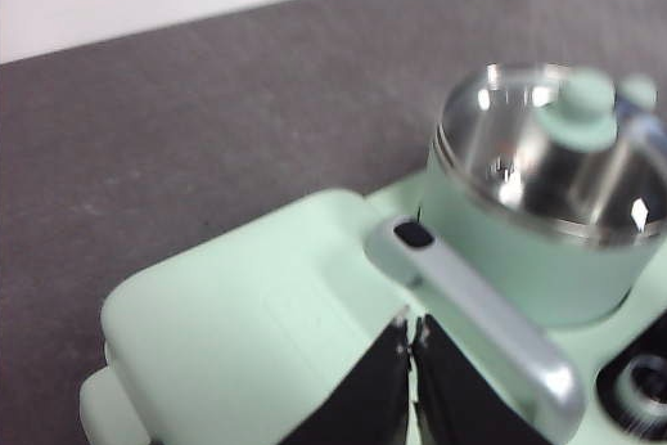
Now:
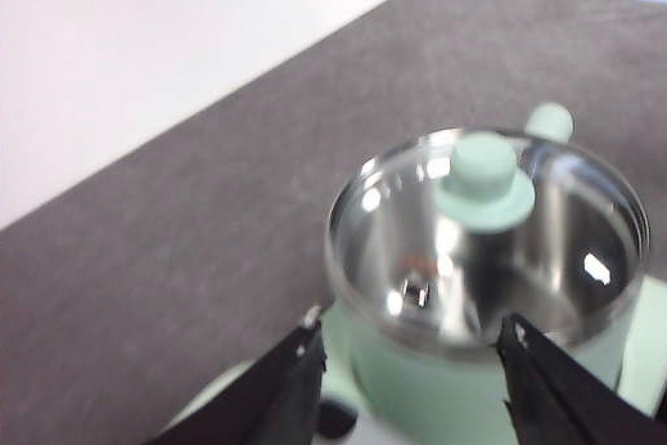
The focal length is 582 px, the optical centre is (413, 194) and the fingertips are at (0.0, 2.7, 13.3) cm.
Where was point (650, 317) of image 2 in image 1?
[666, 266]
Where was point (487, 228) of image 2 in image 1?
[570, 144]
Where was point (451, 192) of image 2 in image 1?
[552, 109]
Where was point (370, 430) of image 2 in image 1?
[443, 251]
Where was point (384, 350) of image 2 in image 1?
[464, 203]
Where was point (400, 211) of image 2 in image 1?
[499, 116]
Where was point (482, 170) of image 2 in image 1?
[586, 98]
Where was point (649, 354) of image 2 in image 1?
[654, 290]
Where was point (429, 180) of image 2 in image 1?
[531, 101]
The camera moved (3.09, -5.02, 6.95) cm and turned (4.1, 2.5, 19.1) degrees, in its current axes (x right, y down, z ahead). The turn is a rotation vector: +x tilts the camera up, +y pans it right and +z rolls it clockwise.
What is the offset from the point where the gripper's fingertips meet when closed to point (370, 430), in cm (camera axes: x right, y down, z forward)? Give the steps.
Same point in image 1: (443, 251)
Lens distortion: small
With the camera's turn undone = (443, 251) rotated by (-4.1, -2.5, -19.1) degrees = (442, 284)
Parallax in y = 284 − 430 = -146 px
Pixels from centre = 284 − 194 = 90 px
Depth = (focal length × move down − pixels from centre × move ahead) ÷ parallax = (582 × (-5.02) − 90 × 6.95) ÷ (-146) = (-2921.64 − 625.5) ÷ (-146) = -3547.14 ÷ (-146) = 24.3 cm
Right of the camera = (x − centre x) × depth ÷ focal length = (370 − 413) × 24.3 ÷ 582 = -1.8 cm
Down from the camera = (y − centre y) × depth ÷ focal length = (430 − 194) × 24.3 ÷ 582 = 9.9 cm
Offset = (right, down, depth) − fingertips = (-1.8, 9.9, 24.3) − (0.0, 2.7, 13.3) = (-1.8, 7.2, 11.0) cm
Between the fingers? no
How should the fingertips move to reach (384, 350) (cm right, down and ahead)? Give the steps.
Same point in image 1: (464, 203)
Lens distortion: small
With the camera's turn undone = (464, 203) rotated by (-4.1, -2.5, -19.1) degrees = (446, 231)
Parallax in y = 231 − 350 = -119 px
Pixels from centre = 231 − 194 = 37 px
Depth = (focal length × move down − pixels from centre × move ahead) ÷ parallax = (582 × (-5.02) − 37 × 6.95) ÷ (-119) = (-2921.64 − 257.15) ÷ (-119) = -3178.79 ÷ (-119) = 26.7 cm
Right of the camera = (x − centre x) × depth ÷ focal length = (384 − 413) × 26.7 ÷ 582 = -1.3 cm
Down from the camera = (y − centre y) × depth ÷ focal length = (350 − 194) × 26.7 ÷ 582 = 7.2 cm
Offset = (right, down, depth) − fingertips = (-1.3, 7.2, 26.7) − (0.0, 2.7, 13.3) = (-1.3, 4.5, 13.4) cm
Between the fingers? no
